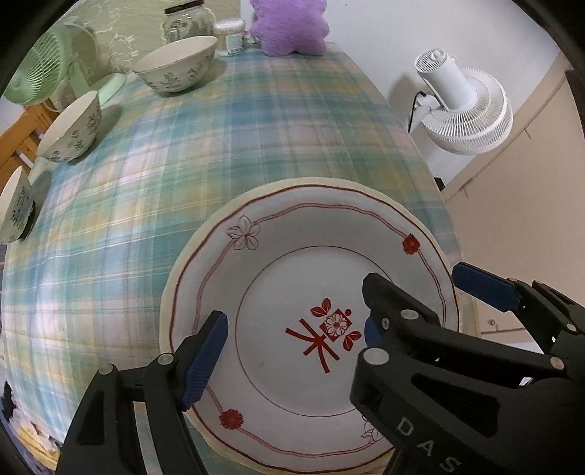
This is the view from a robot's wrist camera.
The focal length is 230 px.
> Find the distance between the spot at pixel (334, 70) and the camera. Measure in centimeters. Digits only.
27.8
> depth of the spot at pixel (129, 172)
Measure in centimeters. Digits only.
18.8
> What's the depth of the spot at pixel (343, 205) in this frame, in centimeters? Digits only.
13.8
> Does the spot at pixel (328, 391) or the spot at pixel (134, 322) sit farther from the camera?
spot at pixel (134, 322)
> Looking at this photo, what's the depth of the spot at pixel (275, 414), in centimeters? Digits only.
11.0
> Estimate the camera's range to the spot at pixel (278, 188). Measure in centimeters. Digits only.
14.0
